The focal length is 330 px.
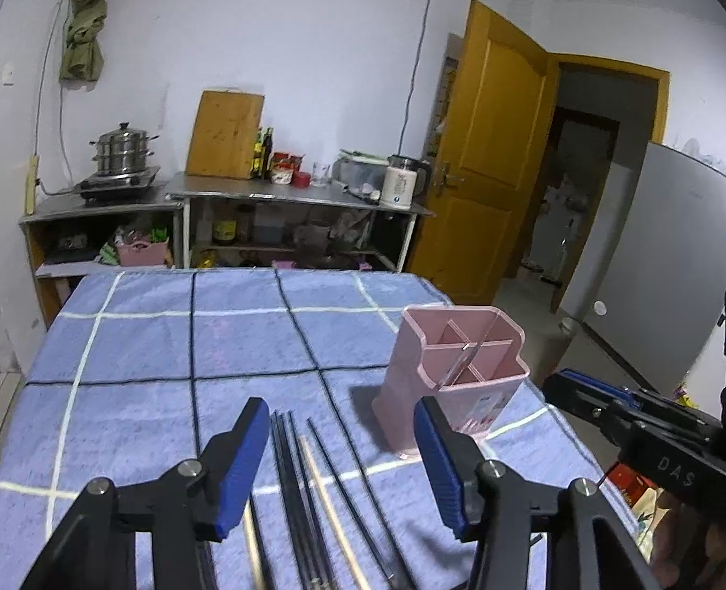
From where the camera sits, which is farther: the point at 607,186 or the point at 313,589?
the point at 607,186

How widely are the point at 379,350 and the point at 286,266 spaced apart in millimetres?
1176

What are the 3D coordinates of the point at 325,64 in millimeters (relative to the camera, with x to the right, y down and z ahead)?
(-168, -1190, 1385)

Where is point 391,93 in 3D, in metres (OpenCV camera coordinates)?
(0.177, -1.124, 1.587)

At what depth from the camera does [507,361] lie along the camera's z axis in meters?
0.371

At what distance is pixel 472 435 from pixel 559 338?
8.260 feet

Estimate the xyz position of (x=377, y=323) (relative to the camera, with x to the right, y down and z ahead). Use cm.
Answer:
(2.6, 4.9, 56.8)

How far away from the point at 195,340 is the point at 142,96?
1.465 meters

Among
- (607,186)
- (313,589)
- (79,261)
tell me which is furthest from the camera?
(607,186)

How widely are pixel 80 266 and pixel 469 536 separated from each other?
4.836 feet

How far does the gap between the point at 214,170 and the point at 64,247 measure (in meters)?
0.795

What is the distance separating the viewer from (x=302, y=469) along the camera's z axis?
0.290m

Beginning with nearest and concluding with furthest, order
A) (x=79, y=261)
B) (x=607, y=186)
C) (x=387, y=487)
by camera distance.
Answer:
(x=387, y=487) < (x=79, y=261) < (x=607, y=186)

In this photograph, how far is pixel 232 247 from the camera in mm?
1508

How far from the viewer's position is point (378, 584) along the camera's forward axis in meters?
0.196

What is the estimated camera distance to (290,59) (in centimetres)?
130.6

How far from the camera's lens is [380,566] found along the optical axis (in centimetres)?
21.3

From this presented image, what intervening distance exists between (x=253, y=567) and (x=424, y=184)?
1.496m

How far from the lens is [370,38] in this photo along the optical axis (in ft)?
4.514

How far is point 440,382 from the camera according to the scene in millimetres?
345

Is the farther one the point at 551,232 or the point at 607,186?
the point at 551,232

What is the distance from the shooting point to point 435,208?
163.3cm

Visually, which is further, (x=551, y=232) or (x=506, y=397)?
(x=551, y=232)
